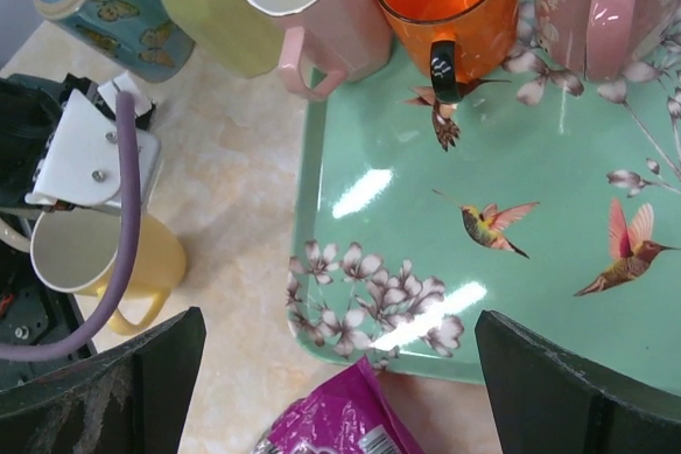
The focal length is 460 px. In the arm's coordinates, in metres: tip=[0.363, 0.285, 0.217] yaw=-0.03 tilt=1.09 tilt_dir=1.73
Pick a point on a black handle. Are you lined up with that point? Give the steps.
Black handle: pixel (443, 50)
Where the gripper would land if lowered vertically: (437, 334)
Error right in the image ≈ 0.023 m
Error up in the image ≈ 0.167 m
Image right, in the arm's axes = (cos(yaw), sin(yaw)) = (cos(-0.03), sin(-0.03)) = (1.000, -0.030)
Image up, in the arm's axes = (-sin(yaw), cos(yaw)) = (0.030, 1.000)
Move = error right × image right + error up × image up = 0.023 × (1.000, -0.030) + 0.167 × (0.030, 1.000) = (0.028, 0.166) m
Goal = tip + move = (0.363, 0.285) + (0.028, 0.166) = (0.391, 0.451) m
Distance to move = √(0.028² + 0.166²) = 0.168 m
Lined up (within 0.02 m)? 0.168 ≥ 0.02, so no
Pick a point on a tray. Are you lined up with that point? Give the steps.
Tray: pixel (392, 284)
Where the gripper would land if lowered vertically: (437, 334)
Error right in the image ≈ -0.033 m
Error up in the image ≈ 0.037 m
Image right, in the arm's axes = (cos(yaw), sin(yaw)) = (cos(-0.03), sin(-0.03)) = (1.000, -0.030)
Image up, in the arm's axes = (-sin(yaw), cos(yaw)) = (0.030, 1.000)
Move = error right × image right + error up × image up = -0.033 × (1.000, -0.030) + 0.037 × (0.030, 1.000) = (-0.032, 0.038) m
Goal = tip + move = (0.363, 0.285) + (-0.032, 0.038) = (0.331, 0.323) m
Distance to move = √((-0.032)² + 0.038²) = 0.050 m
Lined up (within 0.02 m)? 0.050 ≥ 0.02, so no
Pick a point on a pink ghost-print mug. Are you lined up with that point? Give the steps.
Pink ghost-print mug: pixel (599, 22)
Where the gripper would land if lowered vertically: (437, 334)
Error right in the image ≈ 0.100 m
Error up in the image ≈ 0.141 m
Image right, in the arm's axes = (cos(yaw), sin(yaw)) = (cos(-0.03), sin(-0.03)) = (1.000, -0.030)
Image up, in the arm's axes = (-sin(yaw), cos(yaw)) = (0.030, 1.000)
Move = error right × image right + error up × image up = 0.100 × (1.000, -0.030) + 0.141 × (0.030, 1.000) = (0.104, 0.138) m
Goal = tip + move = (0.363, 0.285) + (0.104, 0.138) = (0.467, 0.423) m
Distance to move = √(0.104² + 0.138²) = 0.173 m
Lined up (within 0.02 m)? 0.173 ≥ 0.02, so no
